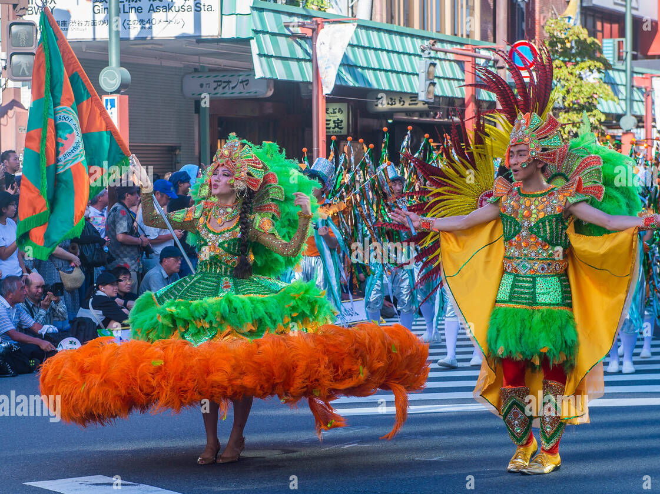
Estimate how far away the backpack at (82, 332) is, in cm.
1024.2
